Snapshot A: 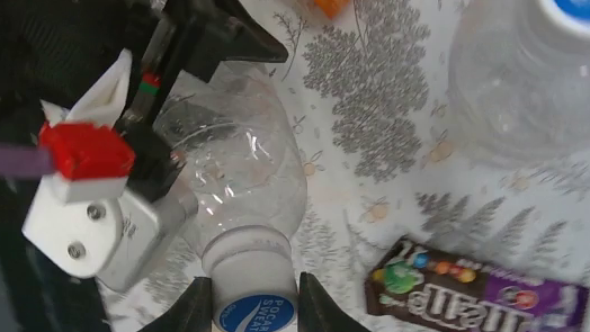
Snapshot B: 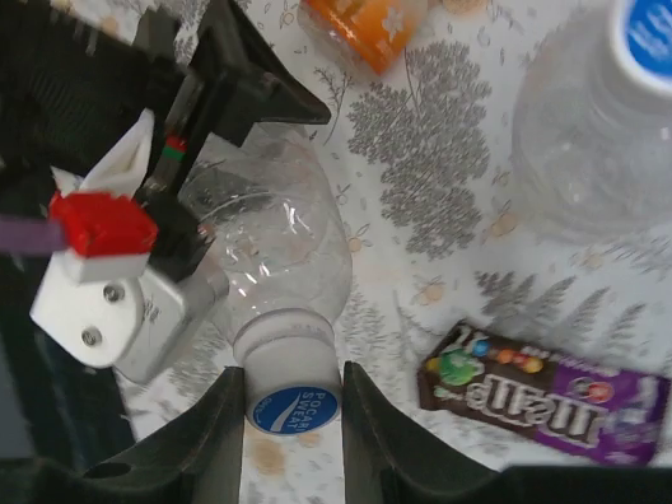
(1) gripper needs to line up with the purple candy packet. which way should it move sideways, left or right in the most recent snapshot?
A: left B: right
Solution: B
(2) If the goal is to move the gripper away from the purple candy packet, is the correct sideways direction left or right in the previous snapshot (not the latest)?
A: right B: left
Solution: B
